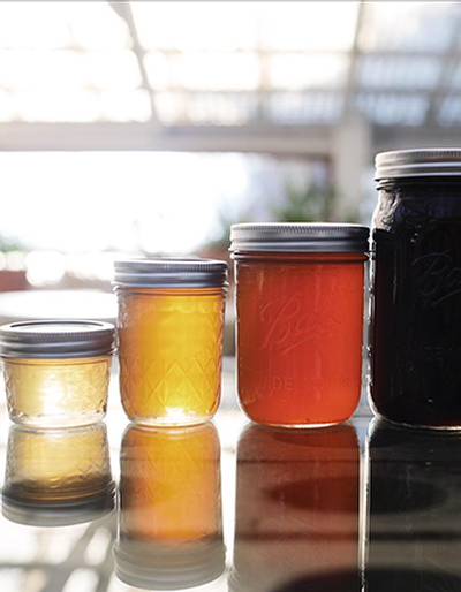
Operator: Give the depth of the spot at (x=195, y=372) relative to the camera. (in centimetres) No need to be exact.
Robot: The camera is 73 cm from the spot at (x=195, y=372).
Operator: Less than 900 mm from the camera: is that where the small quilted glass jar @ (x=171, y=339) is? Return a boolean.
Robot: true
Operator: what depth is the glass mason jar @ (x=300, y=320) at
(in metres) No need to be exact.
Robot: I'd estimate 0.72 m.
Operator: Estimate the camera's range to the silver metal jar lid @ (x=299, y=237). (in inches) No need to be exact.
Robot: Approximately 28 in.
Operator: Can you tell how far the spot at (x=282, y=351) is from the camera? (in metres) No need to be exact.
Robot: Around 0.72 m.
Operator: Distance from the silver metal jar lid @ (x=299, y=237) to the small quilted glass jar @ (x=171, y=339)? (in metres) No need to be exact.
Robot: It comes to 0.10 m.
